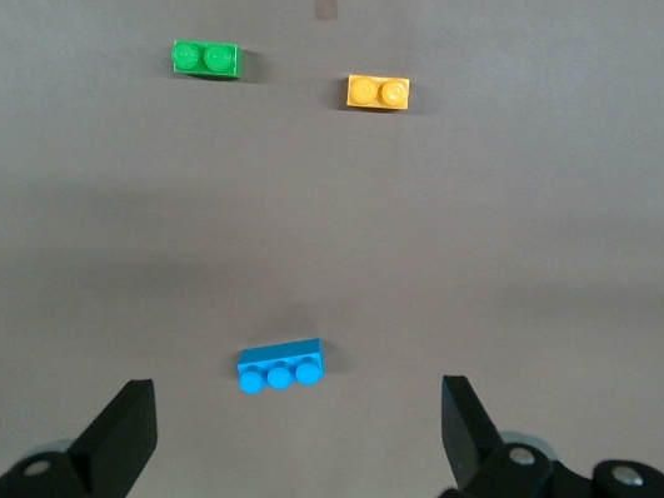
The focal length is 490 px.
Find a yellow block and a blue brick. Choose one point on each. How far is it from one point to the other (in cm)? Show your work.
Yellow block: at (368, 91), depth ≈ 49.2 cm
Blue brick: at (275, 365), depth ≈ 54.7 cm
Gap in the image plane ≈ 31.3 cm
Depth gap = 54.7 - 49.2 = 5.5 cm
Total distance = sqrt(gap in the image plane^2 + depth gap^2) = sqrt(31.3^2 + 5.5^2) = 31.8 cm
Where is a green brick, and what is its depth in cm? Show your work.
Position in the image: (198, 59)
Opposite edges: (171, 56), (241, 62)
Size in pixels = sqrt((241 - 171)^2 + (62 - 56)^2) = 70 px
Actual size ≈ 6.8 cm
Distance = focal length * actual size / size in pixels = 490 * 6.8 / 70 = 47.6 cm
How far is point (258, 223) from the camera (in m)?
0.555
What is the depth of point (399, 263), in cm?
56.7
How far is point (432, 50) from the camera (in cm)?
52.5
